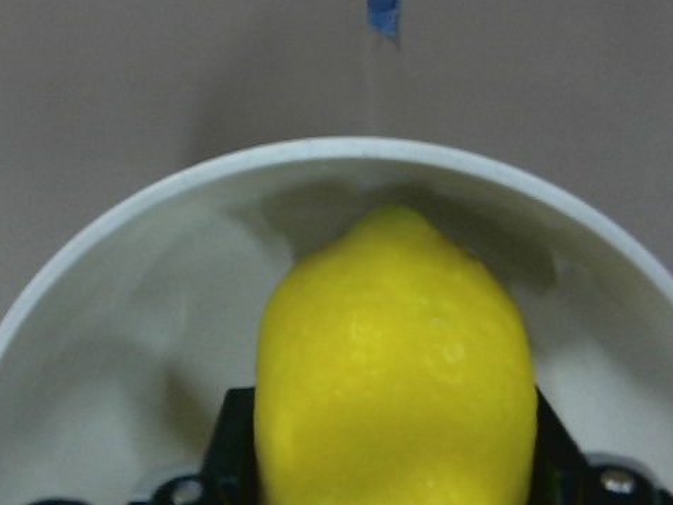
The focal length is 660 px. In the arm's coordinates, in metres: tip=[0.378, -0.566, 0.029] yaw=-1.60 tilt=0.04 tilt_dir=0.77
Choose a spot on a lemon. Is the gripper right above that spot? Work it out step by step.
Lemon: at (392, 365)
Spot straight below the gripper: (379, 419)
Error right in the picture ≈ 0.001 m
Error up in the picture ≈ 0.023 m
Picture right, in the arm's axes = (cos(yaw), sin(yaw)) = (cos(-1.60), sin(-1.60)) = (-0.029, -1.000)
Picture up, in the arm's axes = (-sin(yaw), cos(yaw)) = (1.000, -0.029)
Move = error right × picture right + error up × picture up = 0.001 × (-0.029, -1.000) + 0.023 × (1.000, -0.029) = (0.023, -0.002) m
Goal = tip + move = (0.378, -0.566) + (0.023, -0.002) = (0.401, -0.568) m
Length of the move = √(0.023² + (-0.002)²) = 0.023 m
Lined up (within 0.02 m)? 0.023 ≥ 0.02, so no
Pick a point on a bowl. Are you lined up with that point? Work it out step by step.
Bowl: at (89, 266)
Spot straight below the gripper: (379, 419)
Error right in the picture ≈ -0.055 m
Error up in the picture ≈ 0.045 m
Picture right, in the arm's axes = (cos(yaw), sin(yaw)) = (cos(-1.60), sin(-1.60)) = (-0.029, -1.000)
Picture up, in the arm's axes = (-sin(yaw), cos(yaw)) = (1.000, -0.029)
Move = error right × picture right + error up × picture up = -0.055 × (-0.029, -1.000) + 0.045 × (1.000, -0.029) = (0.047, 0.054) m
Goal = tip + move = (0.378, -0.566) + (0.047, 0.054) = (0.425, -0.512) m
Length of the move = √(0.047² + 0.054²) = 0.072 m
Lined up (within 0.02 m)? 0.072 ≥ 0.02, so no
